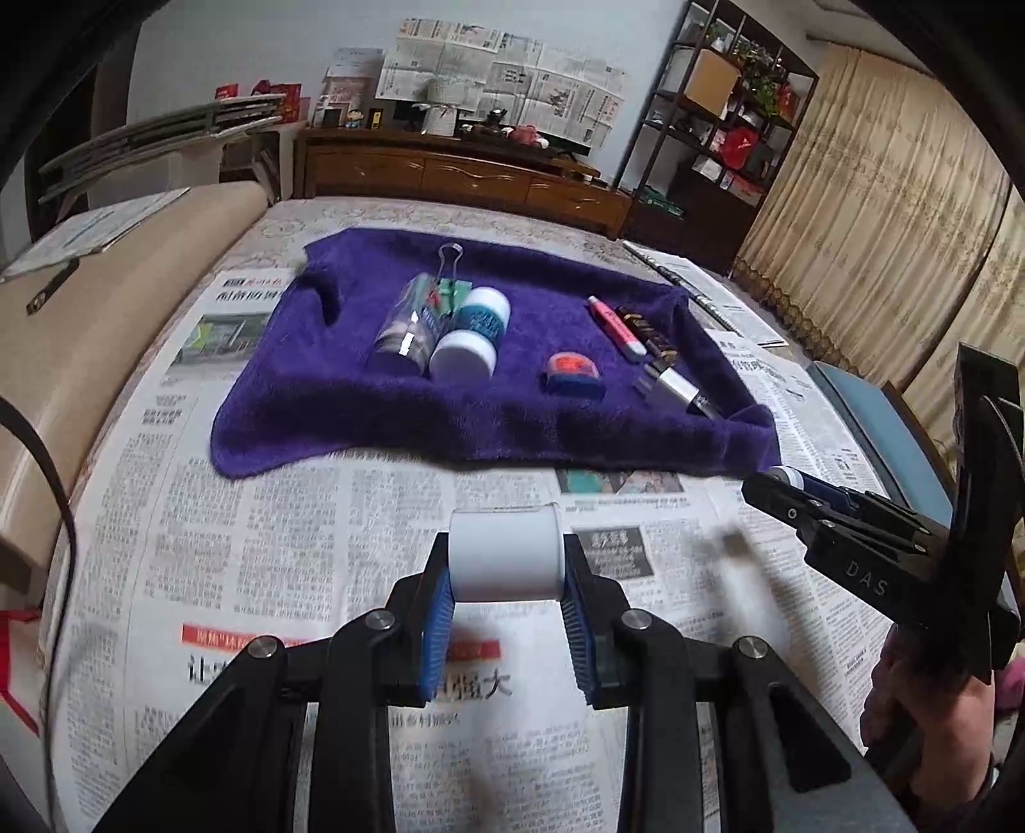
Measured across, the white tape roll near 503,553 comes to 32 millimetres.
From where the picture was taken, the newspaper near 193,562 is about 125 millimetres away.
